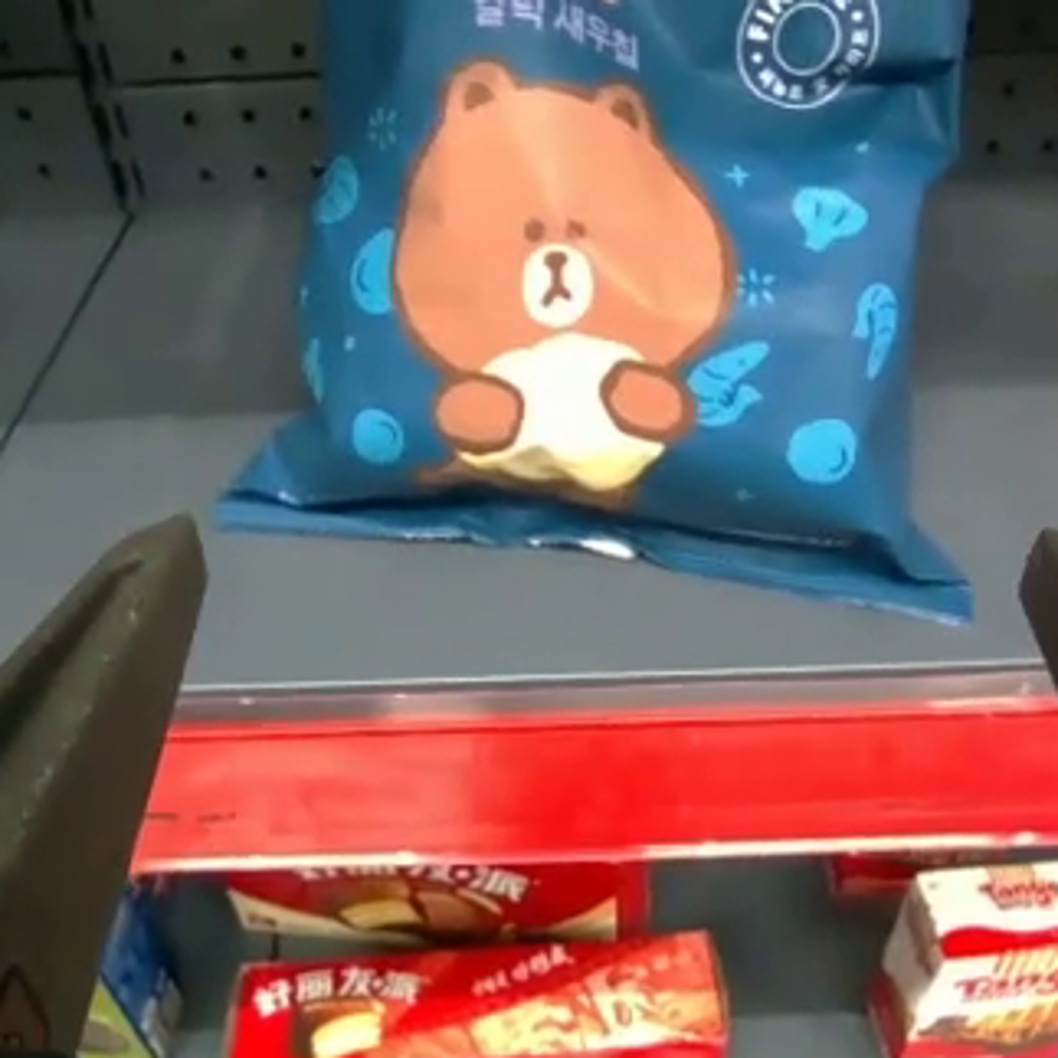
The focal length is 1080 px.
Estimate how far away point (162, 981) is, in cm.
56.2
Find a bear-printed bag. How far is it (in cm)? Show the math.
Pixel: (627, 181)
Endpoints: (302, 309), (908, 309)
Size in the image = 908 - 302 = 606 px
Real size ≈ 14.2 cm
Depth = focal length * real size / size in the image = 1080 * 14.2 / 606 = 25.3 cm
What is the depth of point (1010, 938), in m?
0.474
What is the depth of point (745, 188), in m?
0.243
